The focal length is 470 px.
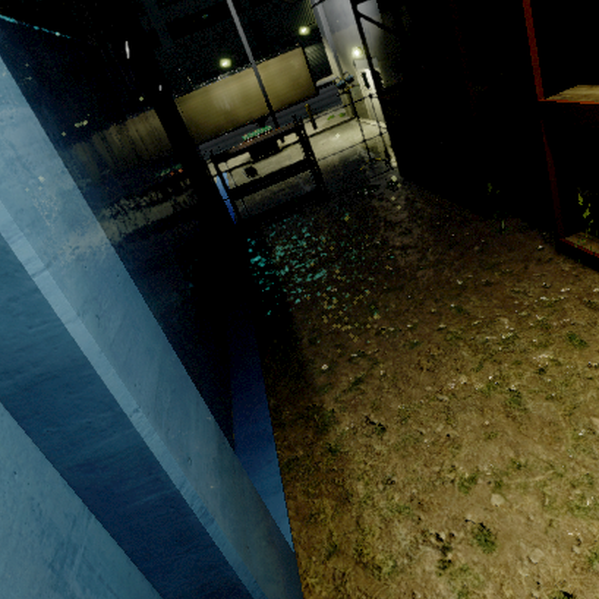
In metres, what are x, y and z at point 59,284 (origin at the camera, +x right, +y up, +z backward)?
(-1.07, 0.07, -2.09)

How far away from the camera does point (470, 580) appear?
3.76 m

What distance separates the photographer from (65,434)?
235 centimetres

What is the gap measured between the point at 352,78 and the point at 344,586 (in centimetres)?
1248

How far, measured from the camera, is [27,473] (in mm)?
2218

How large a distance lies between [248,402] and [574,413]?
3850 mm

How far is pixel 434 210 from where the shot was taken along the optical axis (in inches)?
378

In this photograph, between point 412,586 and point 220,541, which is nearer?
point 220,541

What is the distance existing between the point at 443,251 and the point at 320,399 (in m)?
3.65

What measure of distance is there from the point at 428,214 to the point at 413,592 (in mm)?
7208

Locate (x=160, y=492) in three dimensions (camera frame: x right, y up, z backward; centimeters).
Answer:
(-74, -103, -261)

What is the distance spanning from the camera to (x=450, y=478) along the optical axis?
14.8 feet

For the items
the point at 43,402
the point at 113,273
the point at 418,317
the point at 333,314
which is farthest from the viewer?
the point at 333,314

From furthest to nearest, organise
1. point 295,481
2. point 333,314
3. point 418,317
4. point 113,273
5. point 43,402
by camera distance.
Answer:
1. point 333,314
2. point 418,317
3. point 295,481
4. point 113,273
5. point 43,402

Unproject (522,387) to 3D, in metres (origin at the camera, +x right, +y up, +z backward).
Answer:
(2.37, -0.91, -5.06)

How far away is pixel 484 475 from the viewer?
174 inches

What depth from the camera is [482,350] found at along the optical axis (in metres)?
5.73

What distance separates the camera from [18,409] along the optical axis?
2.25 metres

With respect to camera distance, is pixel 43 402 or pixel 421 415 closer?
pixel 43 402

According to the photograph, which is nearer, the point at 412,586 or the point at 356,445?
the point at 412,586

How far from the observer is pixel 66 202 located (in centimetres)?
251

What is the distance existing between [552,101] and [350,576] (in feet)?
18.2

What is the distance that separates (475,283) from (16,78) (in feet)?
20.0
